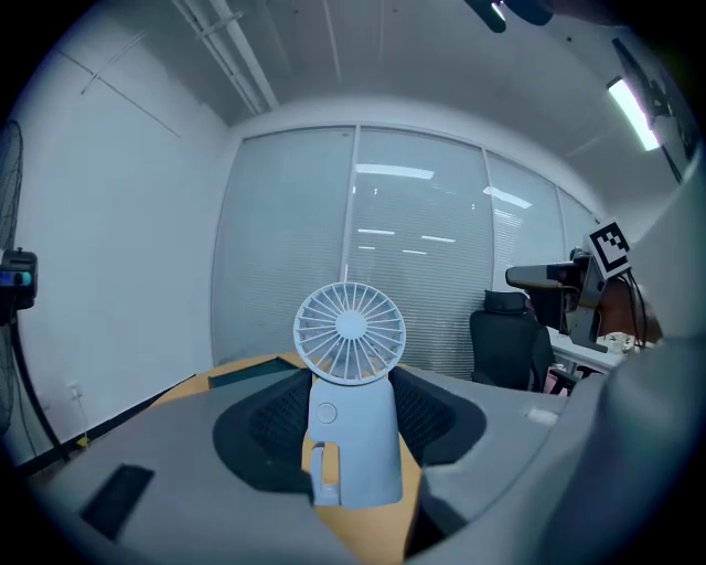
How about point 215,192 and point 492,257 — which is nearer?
point 492,257

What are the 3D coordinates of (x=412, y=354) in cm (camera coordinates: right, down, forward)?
(42.0, 49.2, 106.9)

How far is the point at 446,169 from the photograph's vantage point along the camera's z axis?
1051 mm

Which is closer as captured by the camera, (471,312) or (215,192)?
(471,312)

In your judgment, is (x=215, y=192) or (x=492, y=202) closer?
(x=492, y=202)

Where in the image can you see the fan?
(350,330)

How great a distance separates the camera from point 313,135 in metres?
1.117

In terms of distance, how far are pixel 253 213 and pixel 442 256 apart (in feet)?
4.779

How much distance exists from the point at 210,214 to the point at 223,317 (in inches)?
35.45

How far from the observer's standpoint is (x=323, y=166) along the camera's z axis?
3.645 feet

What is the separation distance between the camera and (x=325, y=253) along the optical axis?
110.8cm

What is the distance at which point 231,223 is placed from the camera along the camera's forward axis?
1160 mm

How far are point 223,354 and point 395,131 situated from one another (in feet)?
7.839

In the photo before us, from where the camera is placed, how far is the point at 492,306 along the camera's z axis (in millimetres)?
891

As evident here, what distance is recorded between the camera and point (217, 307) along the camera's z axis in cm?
116.7

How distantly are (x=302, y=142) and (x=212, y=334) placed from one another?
1.824 m

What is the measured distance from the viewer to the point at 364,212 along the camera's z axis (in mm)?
1093

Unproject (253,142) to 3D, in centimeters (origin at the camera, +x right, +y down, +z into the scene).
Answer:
(-92.8, -133.7, 115.4)
